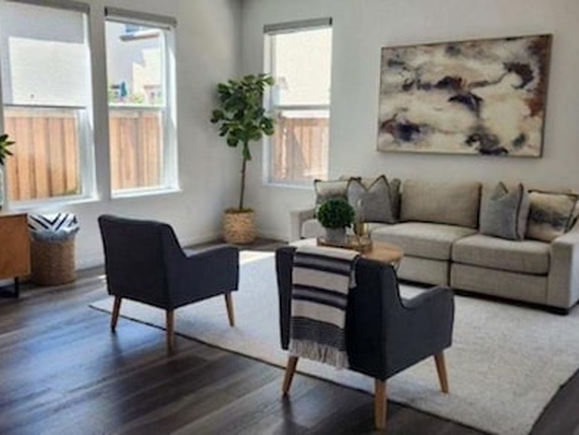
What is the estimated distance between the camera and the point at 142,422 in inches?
111

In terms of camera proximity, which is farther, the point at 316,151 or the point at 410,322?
the point at 316,151

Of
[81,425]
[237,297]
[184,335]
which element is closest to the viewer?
[81,425]

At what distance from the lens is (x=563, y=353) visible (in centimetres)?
381

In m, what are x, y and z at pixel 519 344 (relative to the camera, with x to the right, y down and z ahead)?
(1.37, 0.76, 3.94)

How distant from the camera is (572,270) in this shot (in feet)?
14.6

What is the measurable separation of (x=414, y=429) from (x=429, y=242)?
7.87 feet

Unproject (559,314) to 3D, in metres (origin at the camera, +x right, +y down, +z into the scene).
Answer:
(1.85, 0.67, 4.55)

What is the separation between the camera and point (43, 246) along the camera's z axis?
4966 millimetres

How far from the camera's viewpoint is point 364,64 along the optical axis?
6.22 meters

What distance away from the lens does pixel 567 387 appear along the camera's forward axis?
3.34 m

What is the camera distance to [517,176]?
5504mm

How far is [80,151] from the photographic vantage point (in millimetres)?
5574

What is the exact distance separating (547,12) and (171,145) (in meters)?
3.61

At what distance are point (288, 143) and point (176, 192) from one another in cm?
137

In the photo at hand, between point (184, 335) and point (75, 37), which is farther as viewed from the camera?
point (75, 37)

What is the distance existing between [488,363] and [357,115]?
130 inches

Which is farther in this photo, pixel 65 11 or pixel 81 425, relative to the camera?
pixel 65 11

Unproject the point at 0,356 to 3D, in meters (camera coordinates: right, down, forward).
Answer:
(-1.67, 0.80, 3.55)

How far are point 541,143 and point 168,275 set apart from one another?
336 centimetres

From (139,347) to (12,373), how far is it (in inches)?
29.1

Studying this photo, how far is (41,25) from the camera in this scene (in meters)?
5.08

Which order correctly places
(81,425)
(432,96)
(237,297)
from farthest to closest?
(432,96)
(237,297)
(81,425)
